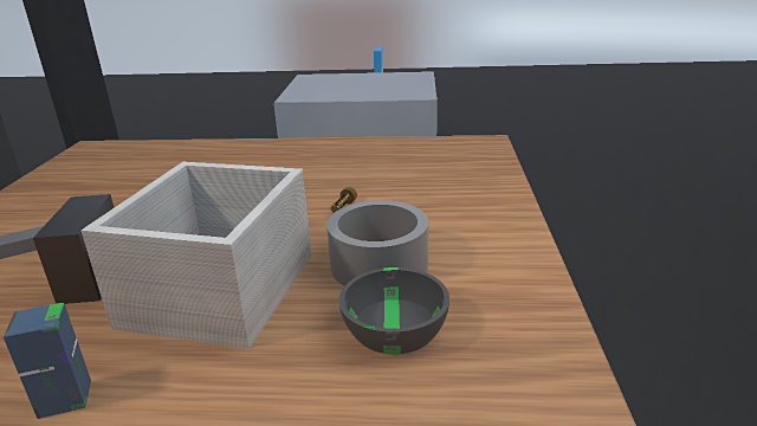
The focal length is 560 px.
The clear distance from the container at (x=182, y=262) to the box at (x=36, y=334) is 6 cm.
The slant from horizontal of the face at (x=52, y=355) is 90°.
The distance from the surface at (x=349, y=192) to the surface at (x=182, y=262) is 28 cm.
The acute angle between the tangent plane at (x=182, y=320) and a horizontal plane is 90°.
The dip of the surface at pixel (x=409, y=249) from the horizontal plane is 90°.
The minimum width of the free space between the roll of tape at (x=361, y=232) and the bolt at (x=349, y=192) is 7 cm.
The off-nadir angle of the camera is 64°.
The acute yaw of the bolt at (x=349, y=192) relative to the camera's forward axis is 22°.
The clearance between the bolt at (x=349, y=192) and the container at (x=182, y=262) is 9 cm.
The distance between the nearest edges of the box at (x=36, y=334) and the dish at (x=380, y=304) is 19 cm.
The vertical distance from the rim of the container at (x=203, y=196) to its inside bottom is 9 cm.
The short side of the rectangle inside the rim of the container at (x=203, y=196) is 11 cm.
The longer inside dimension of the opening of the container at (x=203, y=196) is 13 cm.
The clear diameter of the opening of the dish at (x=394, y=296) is 8 cm.
